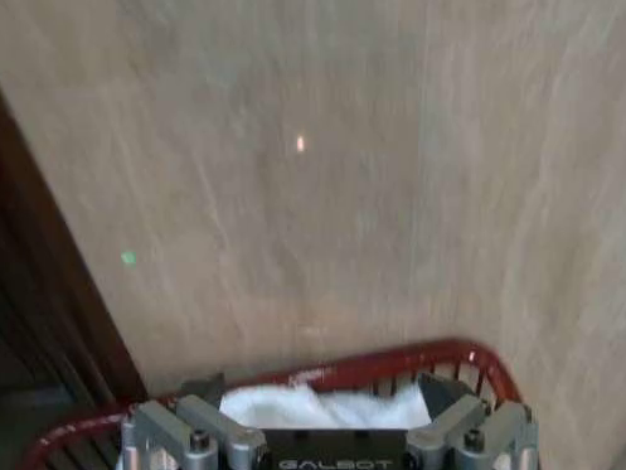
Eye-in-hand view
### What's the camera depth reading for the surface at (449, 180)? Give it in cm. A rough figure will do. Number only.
29

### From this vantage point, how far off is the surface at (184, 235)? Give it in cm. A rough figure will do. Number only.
31

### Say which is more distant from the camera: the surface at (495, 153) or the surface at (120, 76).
surface at (495, 153)

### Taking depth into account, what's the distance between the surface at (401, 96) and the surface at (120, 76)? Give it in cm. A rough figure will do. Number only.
17

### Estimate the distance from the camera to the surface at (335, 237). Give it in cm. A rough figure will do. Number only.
31

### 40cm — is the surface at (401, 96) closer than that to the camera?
Yes.

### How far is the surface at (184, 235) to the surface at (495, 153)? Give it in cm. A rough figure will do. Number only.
23

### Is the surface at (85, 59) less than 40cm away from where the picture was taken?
Yes.

